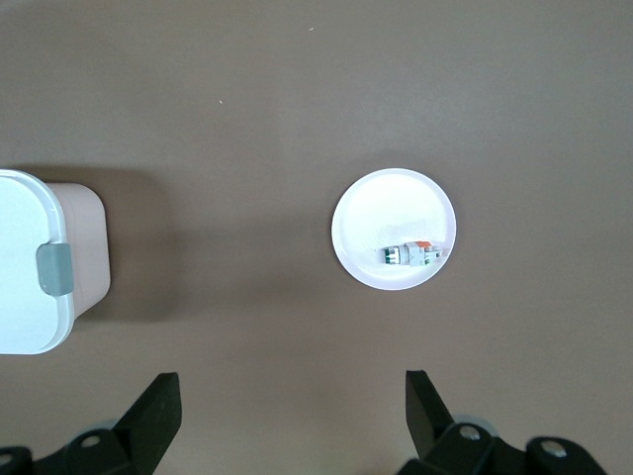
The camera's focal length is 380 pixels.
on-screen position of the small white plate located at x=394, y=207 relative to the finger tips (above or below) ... above
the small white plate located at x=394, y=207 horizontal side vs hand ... right
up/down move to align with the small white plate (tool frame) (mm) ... up by 59
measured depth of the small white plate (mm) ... 581
